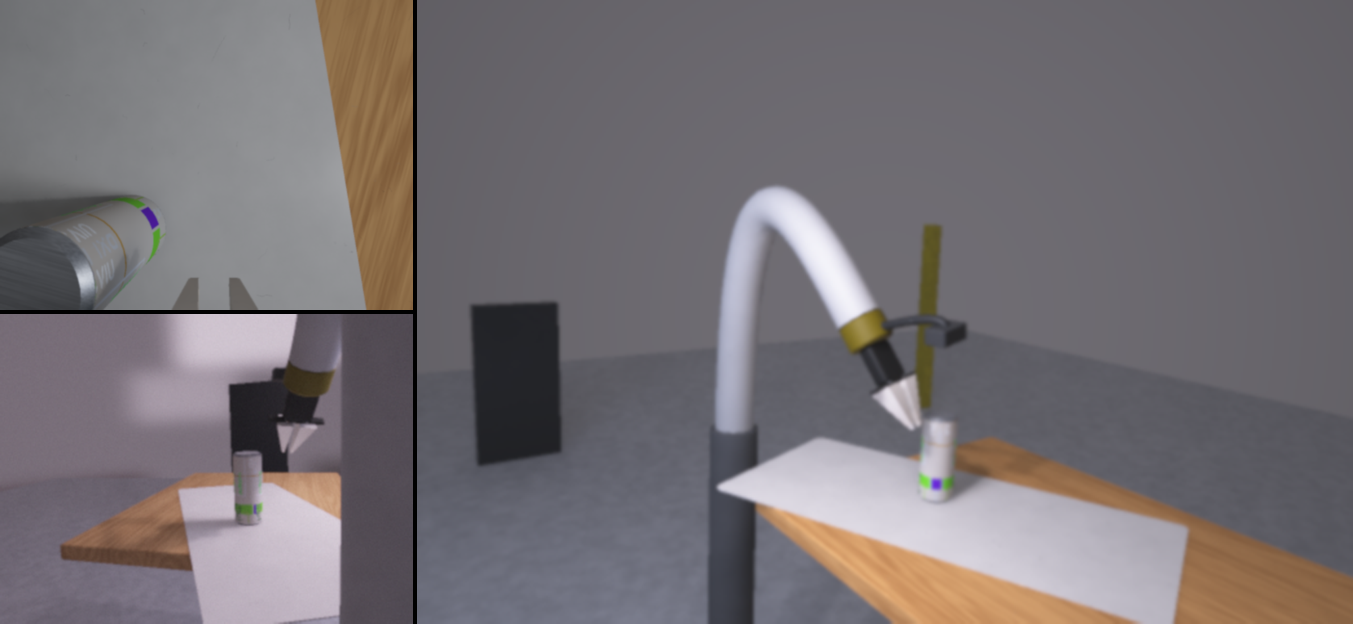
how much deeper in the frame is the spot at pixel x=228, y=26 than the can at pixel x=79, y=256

about 126 mm

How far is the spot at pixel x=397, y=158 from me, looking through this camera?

about 250 mm

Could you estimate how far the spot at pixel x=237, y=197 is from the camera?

about 262 mm

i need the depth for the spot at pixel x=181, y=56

about 268 mm

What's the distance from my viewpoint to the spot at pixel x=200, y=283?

about 264 mm

